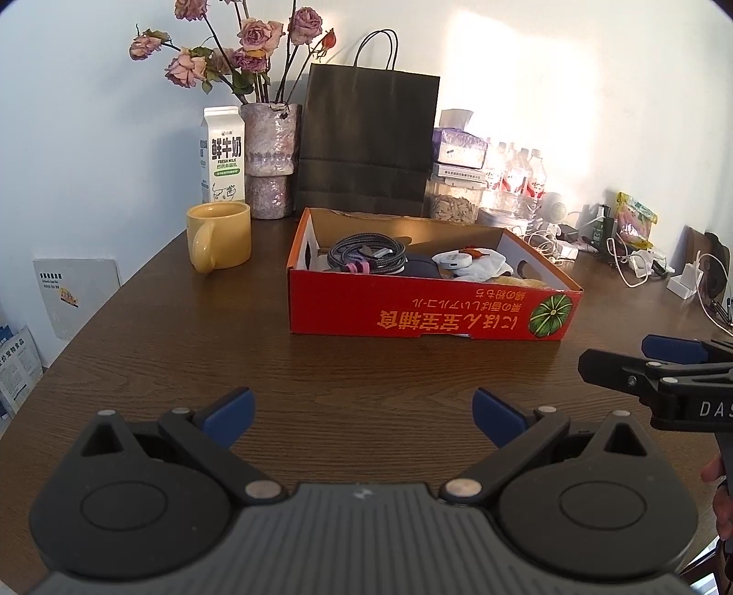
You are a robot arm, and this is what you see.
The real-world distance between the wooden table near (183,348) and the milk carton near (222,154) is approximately 40.8 centimetres.
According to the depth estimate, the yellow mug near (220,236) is 42.3 centimetres from the camera.
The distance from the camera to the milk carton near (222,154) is 54.1 centimetres.
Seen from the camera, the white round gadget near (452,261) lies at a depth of 39.9 centimetres.
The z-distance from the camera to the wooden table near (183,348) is 29.8 centimetres.
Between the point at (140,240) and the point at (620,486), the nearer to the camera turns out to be the point at (620,486).
